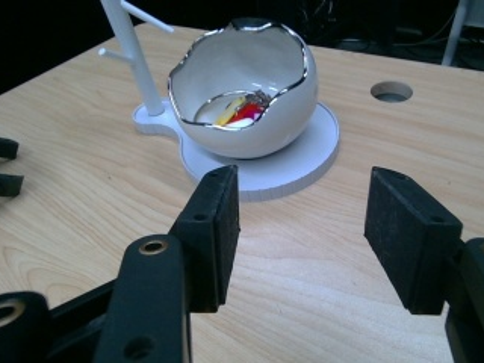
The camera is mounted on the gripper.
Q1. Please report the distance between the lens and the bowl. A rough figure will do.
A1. 14 in

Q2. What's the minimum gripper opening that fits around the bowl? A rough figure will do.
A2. 5 in

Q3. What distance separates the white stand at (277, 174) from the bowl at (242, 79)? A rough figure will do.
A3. 5 in

